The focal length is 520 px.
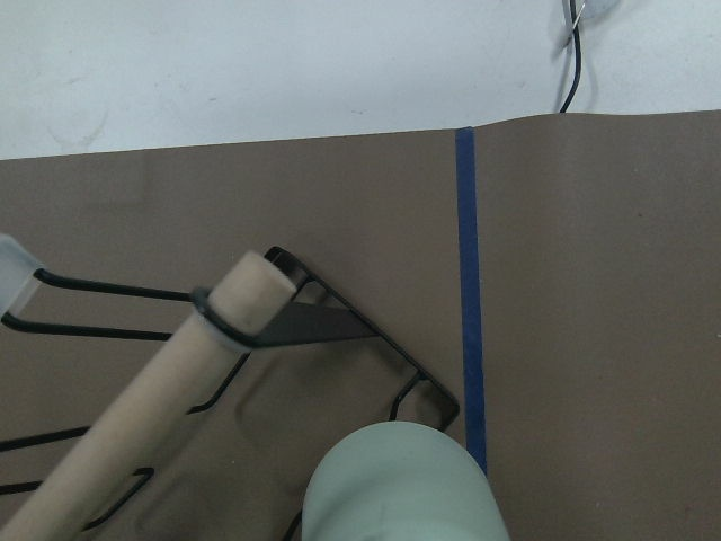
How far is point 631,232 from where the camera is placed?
0.271 m

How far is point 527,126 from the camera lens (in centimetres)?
28.5

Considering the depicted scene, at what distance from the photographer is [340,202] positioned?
29.8 centimetres

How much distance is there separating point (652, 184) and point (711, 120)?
0.045m

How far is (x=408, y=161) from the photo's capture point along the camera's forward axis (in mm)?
294

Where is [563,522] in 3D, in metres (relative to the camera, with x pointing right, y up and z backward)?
(0.101, -0.124, -0.261)

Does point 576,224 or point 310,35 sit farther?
point 310,35

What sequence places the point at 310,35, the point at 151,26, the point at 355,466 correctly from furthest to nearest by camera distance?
1. the point at 151,26
2. the point at 310,35
3. the point at 355,466

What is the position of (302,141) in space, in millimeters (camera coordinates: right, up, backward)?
(-34, 77, -306)

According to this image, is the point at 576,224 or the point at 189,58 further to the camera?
the point at 189,58

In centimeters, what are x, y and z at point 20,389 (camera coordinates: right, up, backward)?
(-20.7, -7.1, -31.8)

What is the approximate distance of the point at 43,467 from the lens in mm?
309

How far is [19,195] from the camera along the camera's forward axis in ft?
1.091

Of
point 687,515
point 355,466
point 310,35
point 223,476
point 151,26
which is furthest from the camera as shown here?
point 151,26

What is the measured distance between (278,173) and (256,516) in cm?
19.3

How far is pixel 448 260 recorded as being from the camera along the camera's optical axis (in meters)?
0.285

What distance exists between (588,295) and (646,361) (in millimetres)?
42

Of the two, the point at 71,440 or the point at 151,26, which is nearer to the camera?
the point at 71,440

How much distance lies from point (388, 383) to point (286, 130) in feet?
0.777

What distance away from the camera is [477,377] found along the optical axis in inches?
10.90

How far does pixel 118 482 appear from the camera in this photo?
11.8cm

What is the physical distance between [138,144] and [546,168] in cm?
33.7

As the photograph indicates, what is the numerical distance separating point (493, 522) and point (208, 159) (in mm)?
251
